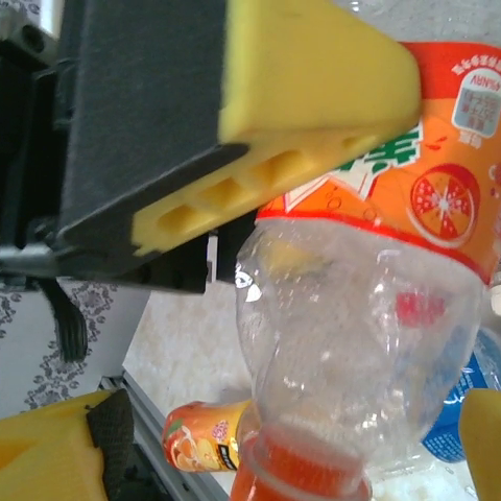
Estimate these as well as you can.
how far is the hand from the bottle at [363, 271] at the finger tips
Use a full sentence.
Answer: Measured from the fingertips, the bottle at [363, 271] is 3.6 cm away.
